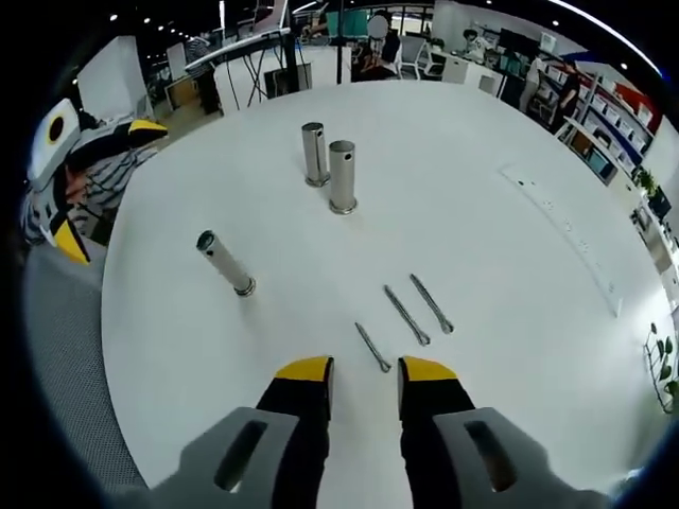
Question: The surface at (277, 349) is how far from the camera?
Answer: 14.1 centimeters

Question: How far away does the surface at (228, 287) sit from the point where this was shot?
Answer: 16.4 centimeters

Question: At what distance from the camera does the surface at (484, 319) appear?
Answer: 15.4 centimeters

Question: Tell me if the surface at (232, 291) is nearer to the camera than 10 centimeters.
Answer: no

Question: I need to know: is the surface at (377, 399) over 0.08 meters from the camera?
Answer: yes

